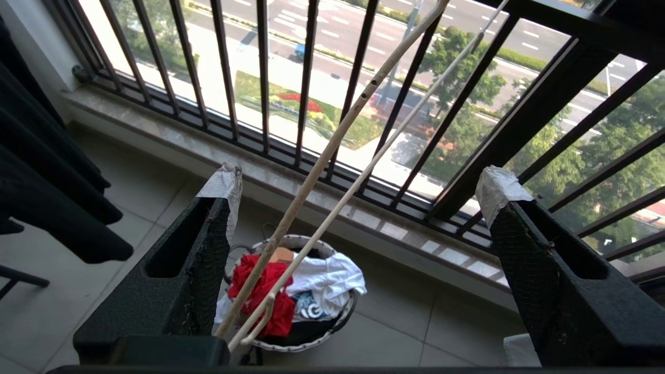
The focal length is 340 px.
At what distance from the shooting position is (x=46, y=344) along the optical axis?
115.8 cm

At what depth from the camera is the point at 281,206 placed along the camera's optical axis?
1356 mm

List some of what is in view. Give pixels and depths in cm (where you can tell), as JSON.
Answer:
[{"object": "red garment", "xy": [262, 295]}, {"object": "hanger", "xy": [324, 157]}, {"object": "basket", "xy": [337, 324], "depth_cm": 97.9}]

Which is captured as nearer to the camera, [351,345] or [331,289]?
[331,289]

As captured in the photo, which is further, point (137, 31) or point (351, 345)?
point (351, 345)

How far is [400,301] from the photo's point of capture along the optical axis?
1351 mm

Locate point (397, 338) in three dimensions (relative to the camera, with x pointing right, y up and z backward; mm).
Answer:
(234, -576, -1294)

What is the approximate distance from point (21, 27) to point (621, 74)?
1602 mm

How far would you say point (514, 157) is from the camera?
0.900 m

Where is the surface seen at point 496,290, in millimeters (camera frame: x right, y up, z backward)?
(584, -371, -1233)

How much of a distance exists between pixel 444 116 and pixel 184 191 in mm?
1135

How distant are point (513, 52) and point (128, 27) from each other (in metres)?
1.095

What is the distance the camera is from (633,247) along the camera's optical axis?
942 mm

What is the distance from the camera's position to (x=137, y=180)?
4.815 ft

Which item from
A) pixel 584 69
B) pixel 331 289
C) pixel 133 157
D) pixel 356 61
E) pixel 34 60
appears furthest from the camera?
pixel 133 157

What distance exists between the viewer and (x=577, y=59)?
610 mm

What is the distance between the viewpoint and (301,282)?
102.5cm

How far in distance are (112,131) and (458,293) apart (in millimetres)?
1600
